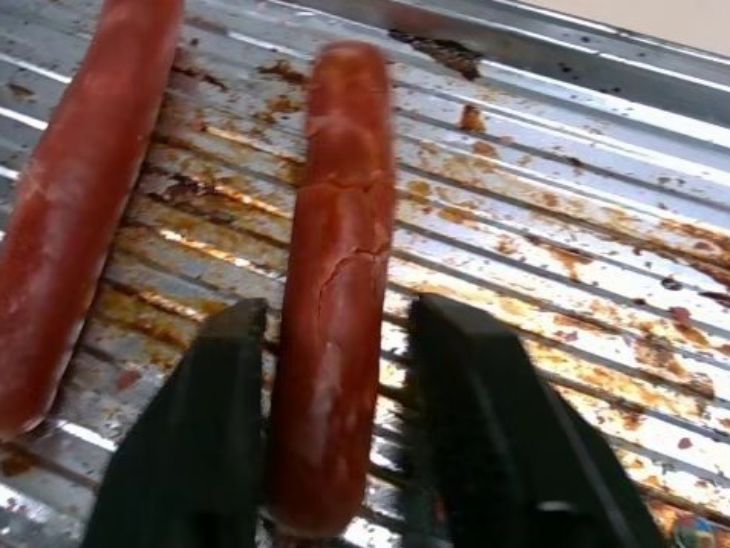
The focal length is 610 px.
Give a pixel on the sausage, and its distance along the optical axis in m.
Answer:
[331,282], 0.093 m

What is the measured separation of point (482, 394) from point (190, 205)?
68mm

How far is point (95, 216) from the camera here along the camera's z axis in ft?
0.321

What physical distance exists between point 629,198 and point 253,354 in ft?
0.269

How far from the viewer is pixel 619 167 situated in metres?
0.124

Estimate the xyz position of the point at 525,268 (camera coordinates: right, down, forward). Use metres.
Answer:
(0.029, -0.001, 0.114)

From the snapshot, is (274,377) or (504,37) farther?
(504,37)

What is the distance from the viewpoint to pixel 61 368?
92 mm

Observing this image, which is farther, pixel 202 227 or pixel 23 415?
pixel 202 227

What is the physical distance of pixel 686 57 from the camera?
128 mm

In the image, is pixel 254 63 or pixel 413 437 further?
pixel 254 63

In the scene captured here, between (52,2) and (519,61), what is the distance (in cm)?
10.6

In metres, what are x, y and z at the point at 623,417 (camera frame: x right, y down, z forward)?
(0.043, 0.024, 0.104)

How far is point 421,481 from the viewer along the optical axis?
0.097 m

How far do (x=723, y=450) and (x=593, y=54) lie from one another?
0.258 ft

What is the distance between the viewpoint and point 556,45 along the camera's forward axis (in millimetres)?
128

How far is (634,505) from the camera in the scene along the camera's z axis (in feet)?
0.210

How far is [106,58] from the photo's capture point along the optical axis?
0.109m
